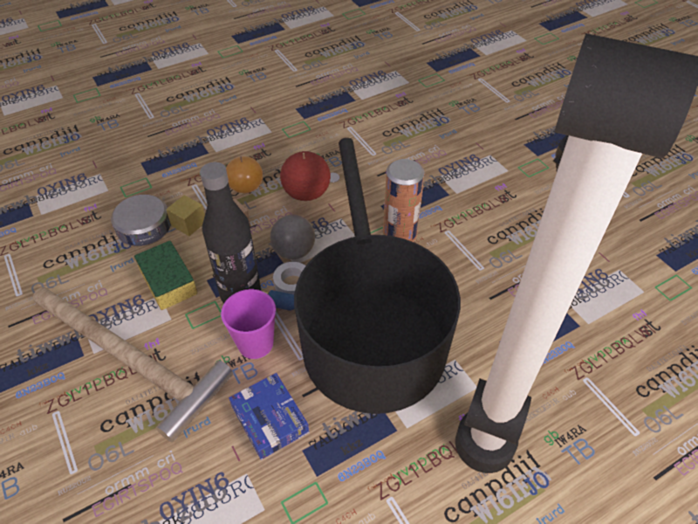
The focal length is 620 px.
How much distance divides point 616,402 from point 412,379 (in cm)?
27.3

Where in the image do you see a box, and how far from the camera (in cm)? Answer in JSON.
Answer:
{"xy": [269, 416], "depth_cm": 74.4}

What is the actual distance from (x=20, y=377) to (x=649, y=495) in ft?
2.571

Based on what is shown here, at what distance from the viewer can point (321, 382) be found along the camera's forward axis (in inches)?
30.26

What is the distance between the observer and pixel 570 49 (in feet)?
4.274

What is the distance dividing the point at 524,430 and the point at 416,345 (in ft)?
0.566

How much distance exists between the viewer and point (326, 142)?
111.1 cm

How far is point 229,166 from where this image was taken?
3.273ft

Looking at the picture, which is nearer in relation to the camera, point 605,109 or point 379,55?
point 605,109

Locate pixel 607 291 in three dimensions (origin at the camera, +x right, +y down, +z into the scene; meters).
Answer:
(0.372, 0.042, 0.895)

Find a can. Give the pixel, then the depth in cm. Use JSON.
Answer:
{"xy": [403, 198], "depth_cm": 87.0}

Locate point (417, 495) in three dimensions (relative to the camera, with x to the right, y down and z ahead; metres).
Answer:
(0.078, 0.266, 0.708)

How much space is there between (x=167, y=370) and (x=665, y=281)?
0.709m

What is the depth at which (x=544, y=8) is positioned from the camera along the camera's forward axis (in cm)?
141.2

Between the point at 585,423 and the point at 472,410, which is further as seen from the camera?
the point at 585,423

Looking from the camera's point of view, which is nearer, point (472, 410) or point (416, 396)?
point (472, 410)

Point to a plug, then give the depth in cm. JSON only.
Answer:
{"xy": [282, 299], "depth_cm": 86.0}

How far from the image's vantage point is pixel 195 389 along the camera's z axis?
0.766 m

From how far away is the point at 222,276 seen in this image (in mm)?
825

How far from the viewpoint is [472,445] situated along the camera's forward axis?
27.94 inches

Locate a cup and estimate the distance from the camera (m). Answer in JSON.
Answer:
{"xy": [250, 318], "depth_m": 0.835}
